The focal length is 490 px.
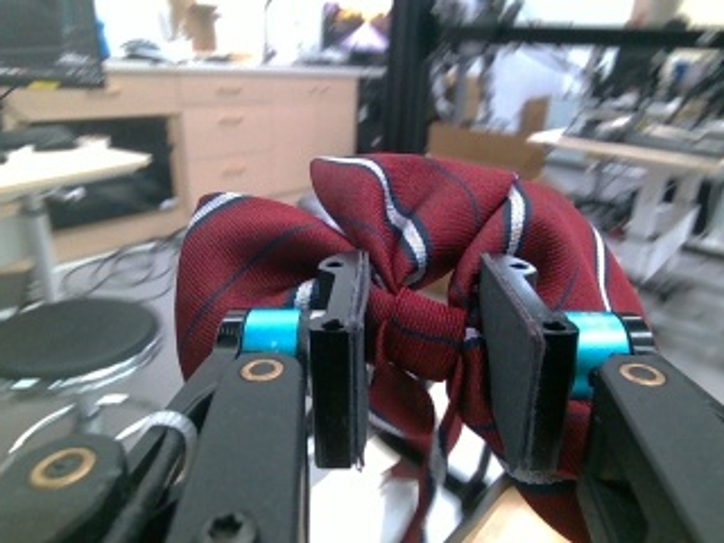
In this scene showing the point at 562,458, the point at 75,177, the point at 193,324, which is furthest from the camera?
the point at 75,177

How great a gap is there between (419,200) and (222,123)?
106.72 inches

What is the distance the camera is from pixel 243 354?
3.22 inches

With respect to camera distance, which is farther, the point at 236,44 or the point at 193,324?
the point at 236,44

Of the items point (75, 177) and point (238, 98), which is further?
point (238, 98)

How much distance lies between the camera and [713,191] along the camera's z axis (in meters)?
2.65

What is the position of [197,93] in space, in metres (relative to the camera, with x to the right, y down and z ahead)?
(-0.820, -0.890, 2.462)

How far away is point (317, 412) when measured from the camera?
0.259ft

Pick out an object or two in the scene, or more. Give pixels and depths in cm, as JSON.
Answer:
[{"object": "cloth", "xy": [394, 227], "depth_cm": 11.8}]

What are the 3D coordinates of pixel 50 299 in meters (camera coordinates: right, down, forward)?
(-0.980, 0.089, 1.557)

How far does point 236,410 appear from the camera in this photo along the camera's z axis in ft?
0.20

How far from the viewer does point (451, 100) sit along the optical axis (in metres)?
3.24

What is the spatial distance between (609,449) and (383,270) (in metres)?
0.06

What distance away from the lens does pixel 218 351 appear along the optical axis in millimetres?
81

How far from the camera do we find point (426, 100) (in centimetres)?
115.4

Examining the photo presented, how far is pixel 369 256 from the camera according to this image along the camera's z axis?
0.11m

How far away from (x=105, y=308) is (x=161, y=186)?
64.64 inches

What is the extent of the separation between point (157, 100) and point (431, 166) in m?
2.55
